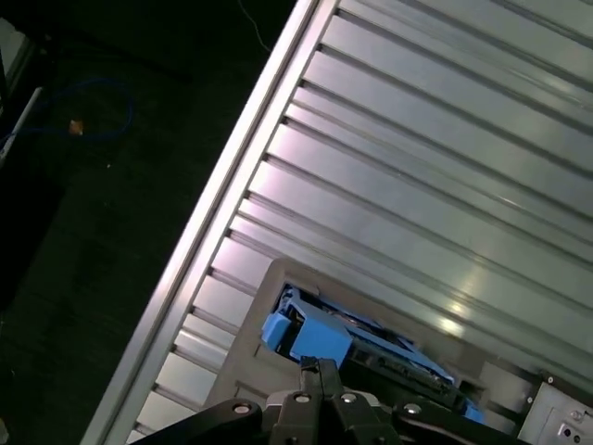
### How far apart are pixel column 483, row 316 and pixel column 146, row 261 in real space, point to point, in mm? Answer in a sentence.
In the real scene, pixel column 483, row 316 and pixel column 146, row 261 are separated by 1019 millimetres, point to point.

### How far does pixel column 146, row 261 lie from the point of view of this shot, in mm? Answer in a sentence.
Along the camera's viewing axis, pixel column 146, row 261 is 1135 millimetres out.

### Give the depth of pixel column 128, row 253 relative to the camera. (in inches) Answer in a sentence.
In this image, the depth of pixel column 128, row 253 is roughly 45 inches.

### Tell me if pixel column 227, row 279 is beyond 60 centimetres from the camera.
Nope.

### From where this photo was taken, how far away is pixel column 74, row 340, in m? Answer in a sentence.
The estimated depth of pixel column 74, row 340 from the camera is 1.12 metres.

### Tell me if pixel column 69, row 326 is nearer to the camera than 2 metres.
Yep.

